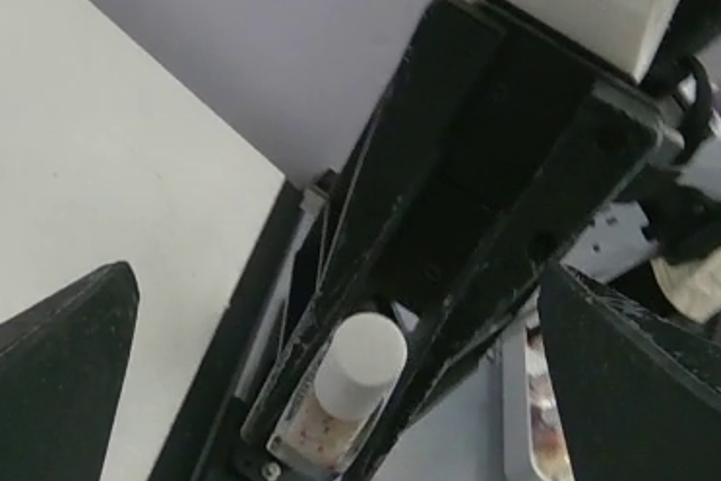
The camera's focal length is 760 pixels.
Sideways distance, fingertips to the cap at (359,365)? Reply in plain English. The lateral offset of the cap at (359,365) from the gripper fingertips is 0.5 cm to the right.
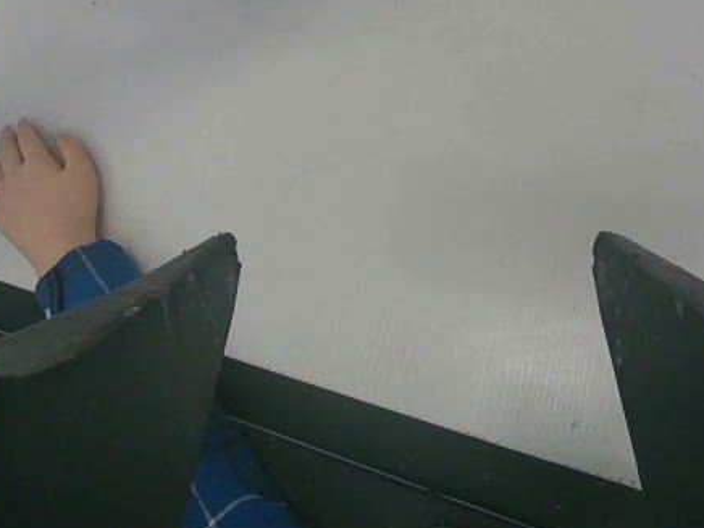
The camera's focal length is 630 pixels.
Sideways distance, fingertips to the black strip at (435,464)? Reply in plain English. The lateral offset of the black strip at (435,464) from the gripper fingertips is 1.0 cm to the right.
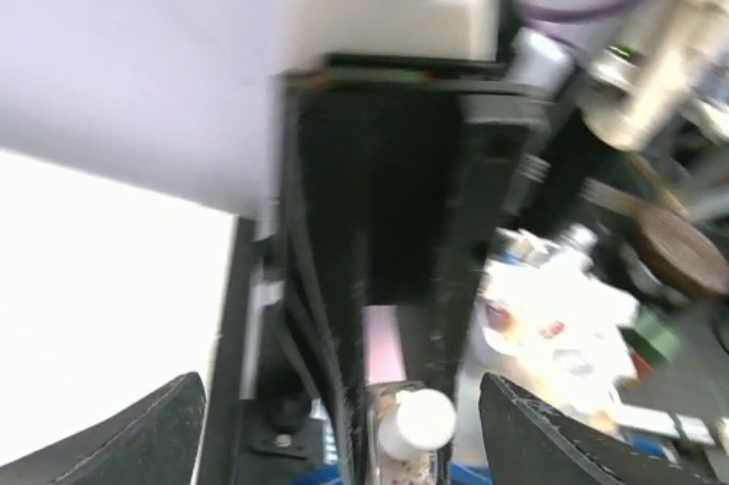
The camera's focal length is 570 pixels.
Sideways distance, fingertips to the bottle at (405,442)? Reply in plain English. The lateral offset of the bottle at (405,442) from the gripper fingertips is 1.9 cm to the right.
